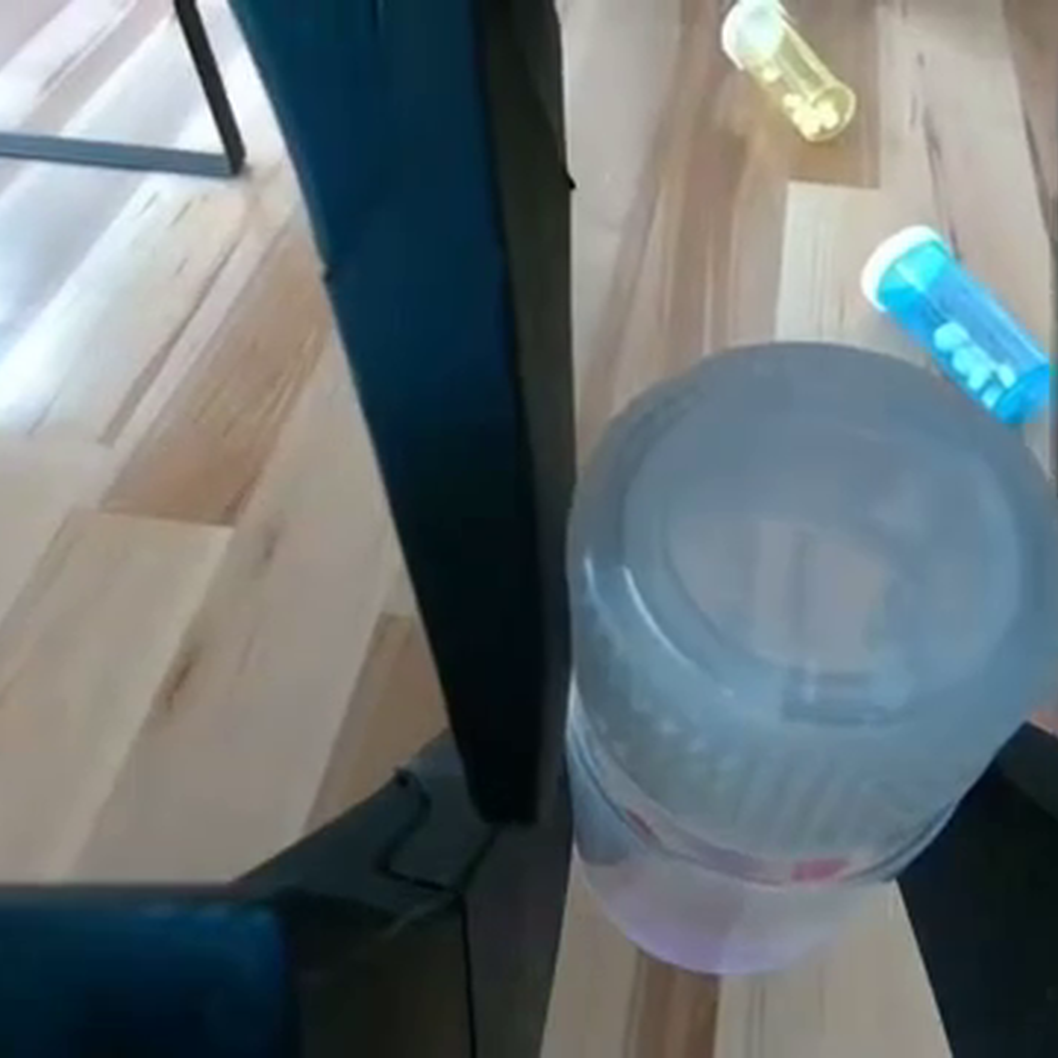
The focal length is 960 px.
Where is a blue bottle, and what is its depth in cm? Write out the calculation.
Location: (938, 304)
Edges: (881, 243), (1041, 403)
Span in pixels = sqrt((1041 - 881)**2 + (403 - 243)**2) = 226 px
True span ~ 6.7 cm
Depth = focal length * true span / span in pixels = 960 * 6.7 / 226 = 28.5 cm
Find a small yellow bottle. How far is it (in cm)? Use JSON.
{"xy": [762, 45], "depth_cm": 36.2}
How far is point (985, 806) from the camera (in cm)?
7.6
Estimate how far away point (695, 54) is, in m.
0.393
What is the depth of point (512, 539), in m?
0.063
